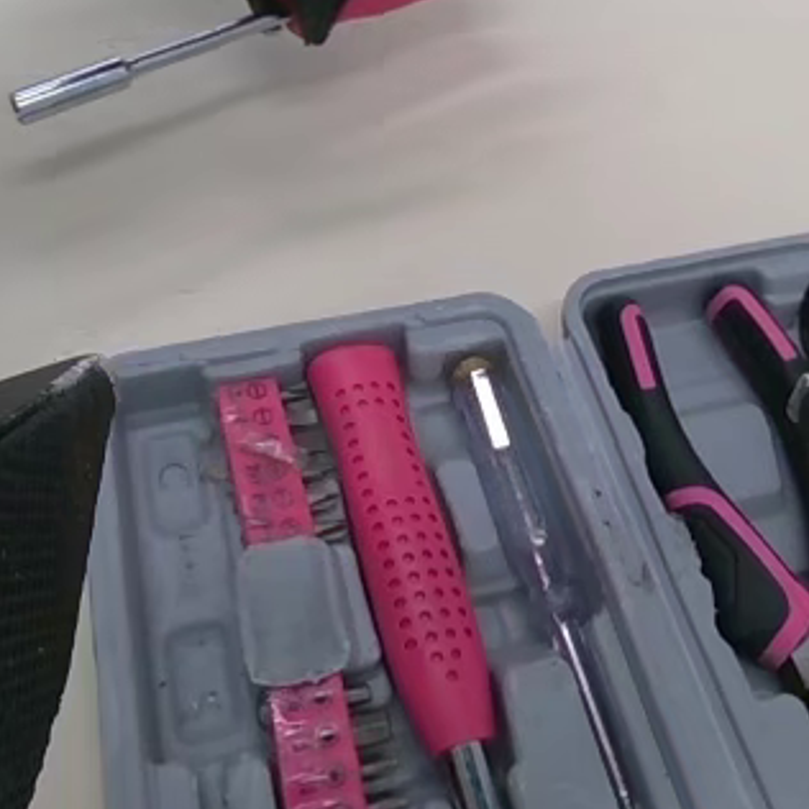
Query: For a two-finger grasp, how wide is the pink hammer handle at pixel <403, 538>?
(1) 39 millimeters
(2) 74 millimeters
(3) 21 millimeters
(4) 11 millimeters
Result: (3)
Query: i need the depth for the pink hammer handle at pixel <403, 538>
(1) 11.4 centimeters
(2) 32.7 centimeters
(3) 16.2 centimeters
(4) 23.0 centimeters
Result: (4)
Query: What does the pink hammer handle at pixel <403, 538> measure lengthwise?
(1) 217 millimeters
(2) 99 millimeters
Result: (2)
